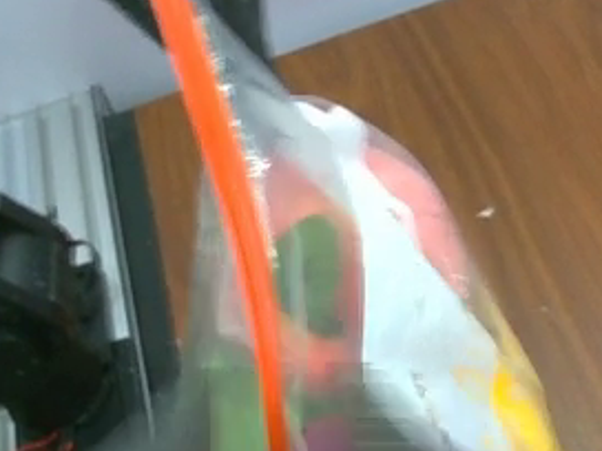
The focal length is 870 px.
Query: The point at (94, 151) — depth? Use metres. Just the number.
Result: 0.69
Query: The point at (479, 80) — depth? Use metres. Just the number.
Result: 0.65
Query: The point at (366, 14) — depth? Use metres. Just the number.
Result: 0.76
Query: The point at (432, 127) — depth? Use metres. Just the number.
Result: 0.63
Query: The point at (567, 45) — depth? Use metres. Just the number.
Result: 0.65
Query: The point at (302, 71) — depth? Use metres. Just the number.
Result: 0.70
